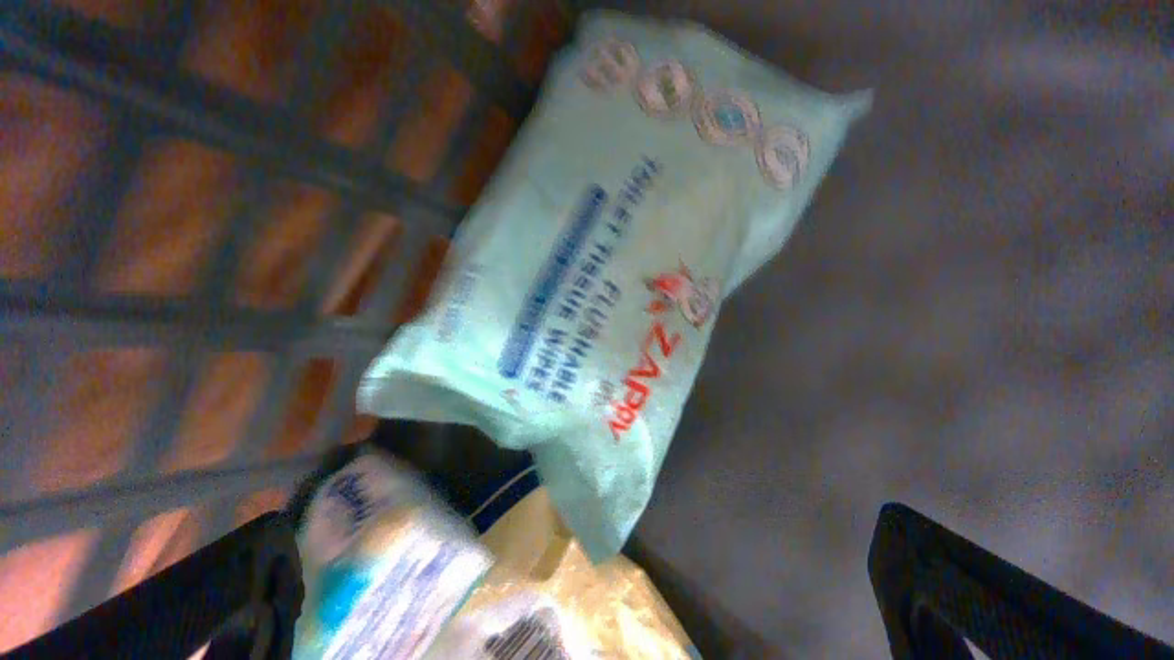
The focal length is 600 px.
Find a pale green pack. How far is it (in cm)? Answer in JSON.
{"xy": [642, 202], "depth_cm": 13.1}
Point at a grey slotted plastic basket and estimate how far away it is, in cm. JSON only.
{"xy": [112, 63], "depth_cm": 7.9}
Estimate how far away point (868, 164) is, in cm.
15.5
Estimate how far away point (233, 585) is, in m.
0.08
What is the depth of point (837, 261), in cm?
15.6
